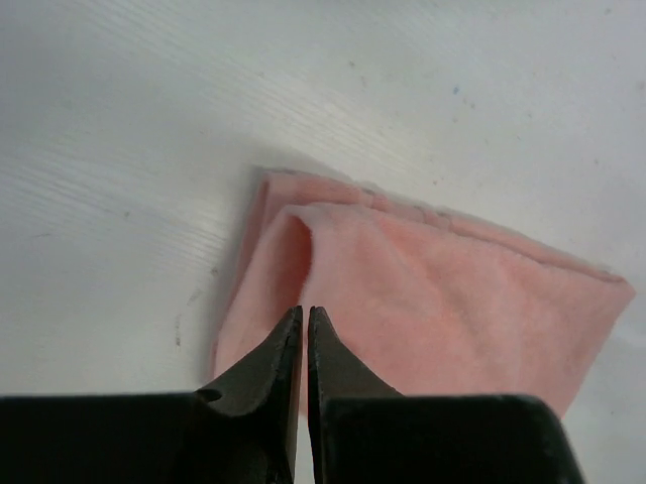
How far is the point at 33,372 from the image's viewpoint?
0.236 metres

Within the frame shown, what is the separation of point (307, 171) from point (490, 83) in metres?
0.143

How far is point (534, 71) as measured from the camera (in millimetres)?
279

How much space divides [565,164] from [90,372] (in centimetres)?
38.1

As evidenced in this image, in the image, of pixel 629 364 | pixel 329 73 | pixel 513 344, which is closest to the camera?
pixel 329 73

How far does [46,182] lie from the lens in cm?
20.4

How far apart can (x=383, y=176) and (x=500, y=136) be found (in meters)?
0.098

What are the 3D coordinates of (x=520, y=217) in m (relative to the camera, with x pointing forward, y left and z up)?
(0.321, -0.156, 0.023)

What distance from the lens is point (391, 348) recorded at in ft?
0.997

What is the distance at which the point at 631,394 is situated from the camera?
1.582 ft

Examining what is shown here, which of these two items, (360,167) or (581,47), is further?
(581,47)

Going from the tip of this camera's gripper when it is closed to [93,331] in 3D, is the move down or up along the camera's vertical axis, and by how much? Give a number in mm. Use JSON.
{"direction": "down", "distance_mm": 28}

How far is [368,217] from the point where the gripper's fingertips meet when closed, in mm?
116

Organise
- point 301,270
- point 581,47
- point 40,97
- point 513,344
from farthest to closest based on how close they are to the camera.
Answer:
point 513,344
point 581,47
point 301,270
point 40,97

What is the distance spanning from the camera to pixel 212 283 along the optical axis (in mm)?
254

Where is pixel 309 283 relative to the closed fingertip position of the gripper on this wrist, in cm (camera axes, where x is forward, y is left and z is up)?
(10.3, 0.5, 0.0)

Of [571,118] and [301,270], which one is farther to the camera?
[571,118]

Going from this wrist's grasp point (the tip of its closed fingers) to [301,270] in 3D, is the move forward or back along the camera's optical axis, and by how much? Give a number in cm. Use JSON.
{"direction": "forward", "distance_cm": 10.6}

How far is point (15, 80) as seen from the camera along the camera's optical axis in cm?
18.6

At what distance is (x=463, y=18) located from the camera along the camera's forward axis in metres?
0.248

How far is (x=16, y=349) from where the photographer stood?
8.97 inches

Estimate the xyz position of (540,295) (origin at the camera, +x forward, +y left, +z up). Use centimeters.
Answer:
(34.2, -18.5, -4.4)

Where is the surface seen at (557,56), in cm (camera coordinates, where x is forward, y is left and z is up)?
(28.1, -16.5, 13.6)

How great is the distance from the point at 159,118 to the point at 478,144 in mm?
213

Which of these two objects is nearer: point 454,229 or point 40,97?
point 40,97

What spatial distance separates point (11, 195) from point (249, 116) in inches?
5.14

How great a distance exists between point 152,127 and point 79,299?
0.364 ft
